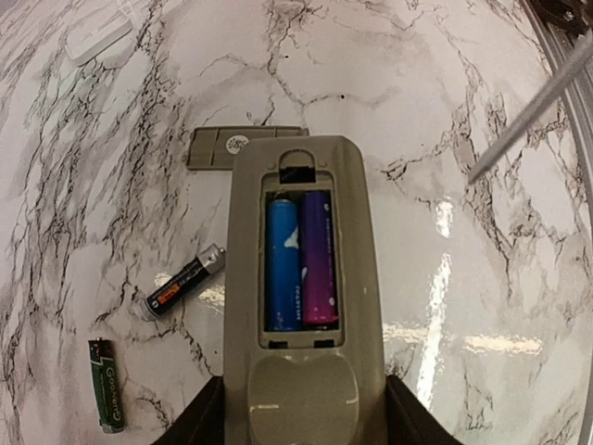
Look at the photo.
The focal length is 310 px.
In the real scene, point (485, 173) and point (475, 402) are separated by 11.0 centimeters, point to point.
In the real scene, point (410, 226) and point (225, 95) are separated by 11.8 centimeters, point to point.
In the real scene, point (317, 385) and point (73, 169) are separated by 17.2 centimeters, point to point.
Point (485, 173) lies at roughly 13.9 centimeters from the camera.
